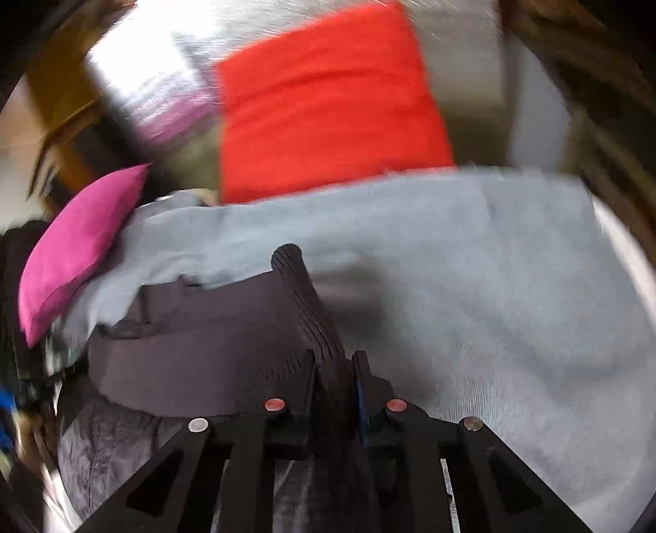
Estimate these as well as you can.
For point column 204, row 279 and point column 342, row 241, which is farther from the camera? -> Point column 204, row 279
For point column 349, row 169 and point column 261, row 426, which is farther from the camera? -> Point column 349, row 169
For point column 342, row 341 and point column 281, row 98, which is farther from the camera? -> Point column 281, row 98
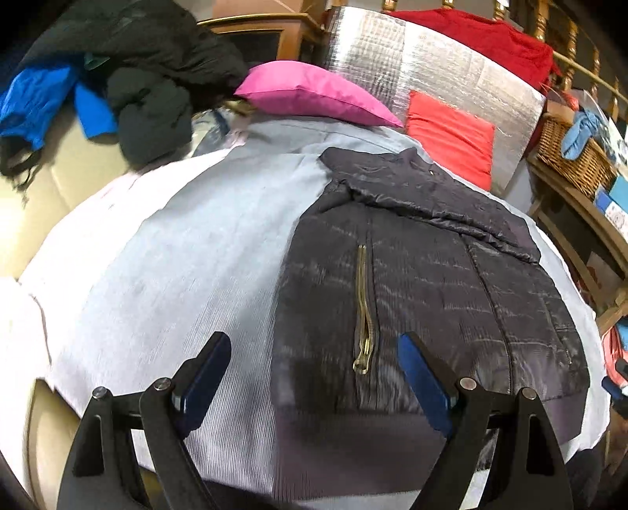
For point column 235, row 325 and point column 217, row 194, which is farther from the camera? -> Point column 217, row 194
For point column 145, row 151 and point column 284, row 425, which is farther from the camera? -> Point column 145, row 151
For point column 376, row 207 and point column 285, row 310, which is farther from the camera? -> Point column 376, row 207
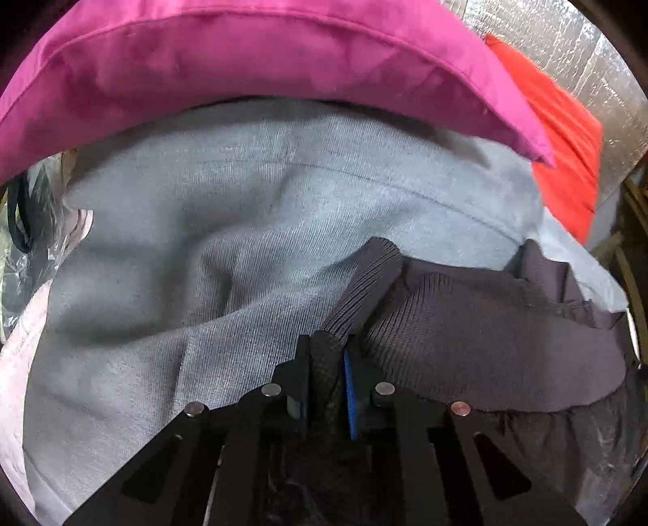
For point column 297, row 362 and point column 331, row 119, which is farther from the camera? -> Point column 331, row 119
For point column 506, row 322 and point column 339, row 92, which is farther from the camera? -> Point column 506, row 322
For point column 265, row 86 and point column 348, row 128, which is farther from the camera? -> Point column 348, row 128
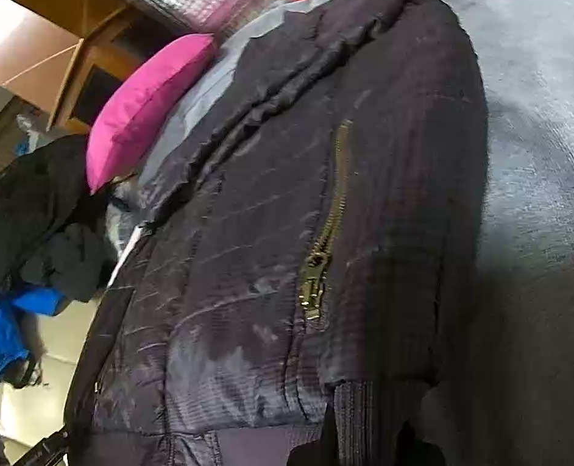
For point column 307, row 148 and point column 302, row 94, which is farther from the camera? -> Point column 302, row 94
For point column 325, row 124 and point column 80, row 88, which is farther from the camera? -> Point column 80, row 88
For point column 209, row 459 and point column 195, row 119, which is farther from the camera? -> Point column 195, row 119
